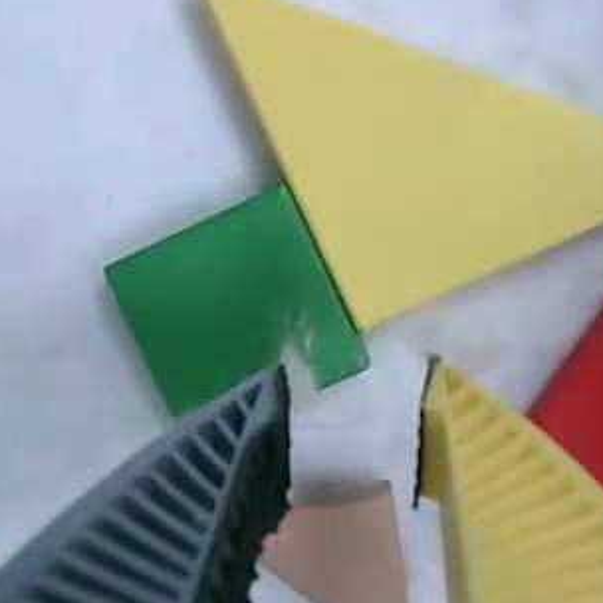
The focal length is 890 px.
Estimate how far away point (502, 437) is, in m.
0.119
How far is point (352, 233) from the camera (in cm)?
15.5
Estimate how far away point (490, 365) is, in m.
0.163
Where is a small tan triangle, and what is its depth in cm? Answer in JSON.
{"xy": [346, 566], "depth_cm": 16.5}
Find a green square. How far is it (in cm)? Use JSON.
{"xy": [233, 298], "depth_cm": 15.8}
